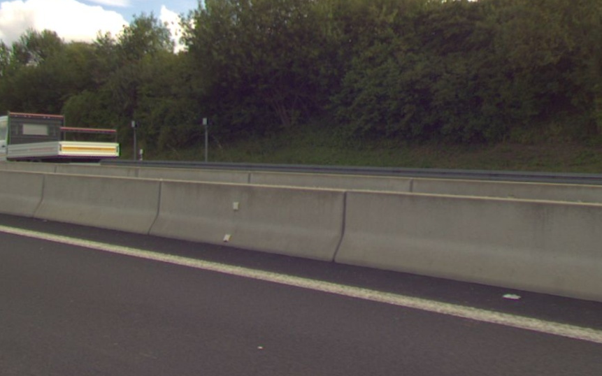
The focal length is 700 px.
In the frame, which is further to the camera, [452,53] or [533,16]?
[452,53]

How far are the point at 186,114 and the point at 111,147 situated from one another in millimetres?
21549

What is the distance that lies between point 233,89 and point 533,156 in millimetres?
17200

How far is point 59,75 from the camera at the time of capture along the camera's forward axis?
50.9 meters

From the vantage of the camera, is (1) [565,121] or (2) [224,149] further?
(2) [224,149]

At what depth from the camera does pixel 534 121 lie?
96.2 feet

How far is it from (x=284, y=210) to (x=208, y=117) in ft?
103

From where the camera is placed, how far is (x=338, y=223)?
8.04 m

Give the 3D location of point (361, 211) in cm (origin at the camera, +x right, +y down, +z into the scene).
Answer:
(67, 25, 785)

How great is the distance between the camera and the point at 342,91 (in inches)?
1376

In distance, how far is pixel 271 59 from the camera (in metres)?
34.1

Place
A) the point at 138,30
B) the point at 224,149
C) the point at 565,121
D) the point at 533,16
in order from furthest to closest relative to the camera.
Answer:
the point at 138,30 → the point at 224,149 → the point at 565,121 → the point at 533,16

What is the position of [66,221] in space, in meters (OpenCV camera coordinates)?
(-3.92, 0.54, 11.83)

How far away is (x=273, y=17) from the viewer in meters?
34.8

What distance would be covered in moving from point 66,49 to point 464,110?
124 feet

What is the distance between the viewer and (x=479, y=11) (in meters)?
31.9

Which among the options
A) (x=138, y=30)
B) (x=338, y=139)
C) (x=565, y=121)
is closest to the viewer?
(x=565, y=121)

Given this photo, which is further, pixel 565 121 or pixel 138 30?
pixel 138 30

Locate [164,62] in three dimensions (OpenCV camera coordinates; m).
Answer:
(-9.77, -8.72, 49.46)

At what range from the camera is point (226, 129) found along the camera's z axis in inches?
1553

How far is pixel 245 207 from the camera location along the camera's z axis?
9.08 m

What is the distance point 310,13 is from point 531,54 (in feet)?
37.9

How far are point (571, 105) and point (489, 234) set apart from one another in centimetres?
2431
